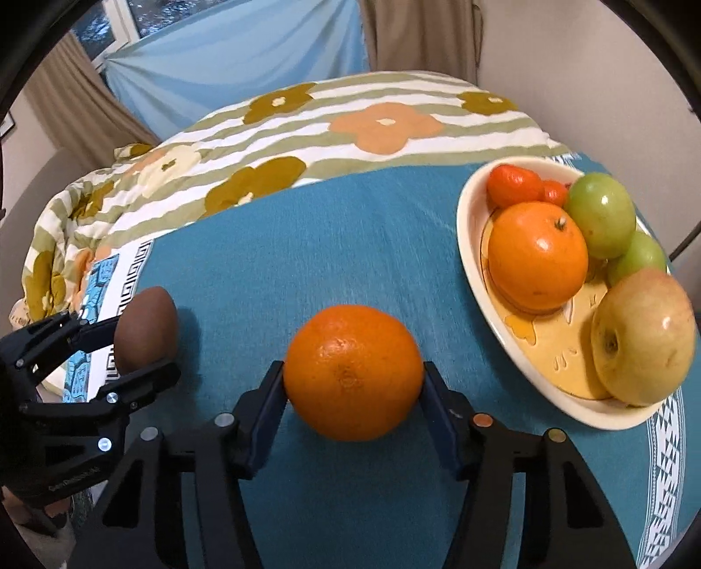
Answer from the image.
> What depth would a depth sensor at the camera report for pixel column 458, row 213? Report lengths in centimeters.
It's about 13.4cm away.
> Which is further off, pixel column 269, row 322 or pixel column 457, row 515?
pixel column 269, row 322
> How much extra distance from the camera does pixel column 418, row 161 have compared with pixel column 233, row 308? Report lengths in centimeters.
Close to 33.7cm.
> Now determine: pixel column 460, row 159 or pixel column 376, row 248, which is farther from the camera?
Pixel column 460, row 159, it's more distant.
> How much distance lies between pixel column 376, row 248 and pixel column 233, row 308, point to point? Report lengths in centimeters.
My estimate is 10.3cm.
